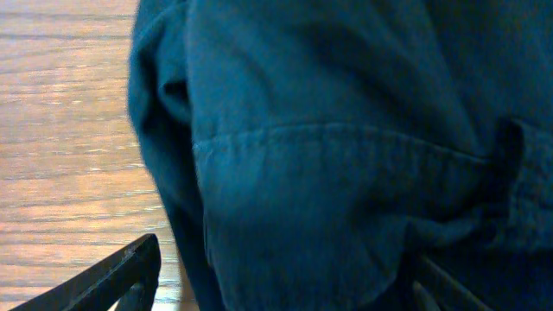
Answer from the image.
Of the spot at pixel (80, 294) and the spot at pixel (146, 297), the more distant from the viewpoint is the spot at pixel (146, 297).
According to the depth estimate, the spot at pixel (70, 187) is 5 in from the camera.
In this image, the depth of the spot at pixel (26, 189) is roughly 5 in.
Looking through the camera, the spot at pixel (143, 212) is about 4 in away.
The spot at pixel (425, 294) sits 3 in from the camera.
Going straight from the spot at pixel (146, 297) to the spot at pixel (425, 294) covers 3 in.
